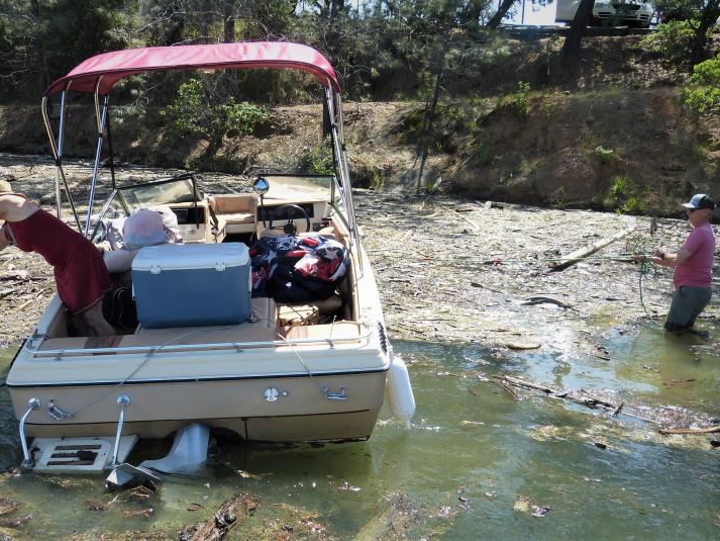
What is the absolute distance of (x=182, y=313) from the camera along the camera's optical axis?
4.42 metres

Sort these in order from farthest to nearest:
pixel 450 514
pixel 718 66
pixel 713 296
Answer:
1. pixel 718 66
2. pixel 713 296
3. pixel 450 514

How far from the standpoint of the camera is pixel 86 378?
412 centimetres

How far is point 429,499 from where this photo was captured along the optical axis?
14.3ft

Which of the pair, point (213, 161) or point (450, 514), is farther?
point (213, 161)

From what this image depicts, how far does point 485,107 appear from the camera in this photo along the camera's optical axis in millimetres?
17645

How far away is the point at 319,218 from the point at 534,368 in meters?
2.68

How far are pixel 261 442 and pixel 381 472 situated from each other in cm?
79

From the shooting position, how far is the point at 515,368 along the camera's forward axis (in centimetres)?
646

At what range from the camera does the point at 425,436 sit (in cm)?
518

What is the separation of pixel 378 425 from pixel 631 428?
1.81 meters

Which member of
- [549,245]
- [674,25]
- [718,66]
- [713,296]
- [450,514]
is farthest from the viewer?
[674,25]

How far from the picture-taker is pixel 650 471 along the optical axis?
4.70m

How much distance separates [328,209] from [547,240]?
16.1ft

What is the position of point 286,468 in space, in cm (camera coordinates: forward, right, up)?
(463, -47, -125)

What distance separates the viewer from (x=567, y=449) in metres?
4.99

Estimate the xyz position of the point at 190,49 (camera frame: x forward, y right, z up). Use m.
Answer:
(5.68, -1.32, 1.73)

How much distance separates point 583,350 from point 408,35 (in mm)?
13222

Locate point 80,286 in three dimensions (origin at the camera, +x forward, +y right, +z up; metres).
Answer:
(4.98, -1.92, -0.11)

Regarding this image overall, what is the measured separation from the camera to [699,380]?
20.5ft

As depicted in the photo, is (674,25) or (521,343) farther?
(674,25)

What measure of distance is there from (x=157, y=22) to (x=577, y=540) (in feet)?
53.0

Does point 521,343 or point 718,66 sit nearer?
point 521,343
